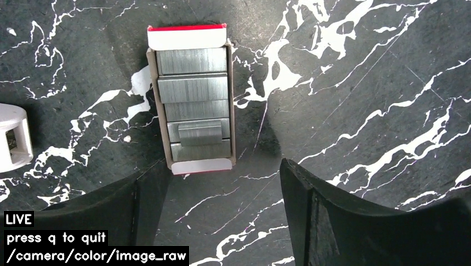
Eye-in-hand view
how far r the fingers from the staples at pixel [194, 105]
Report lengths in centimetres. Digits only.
4.1
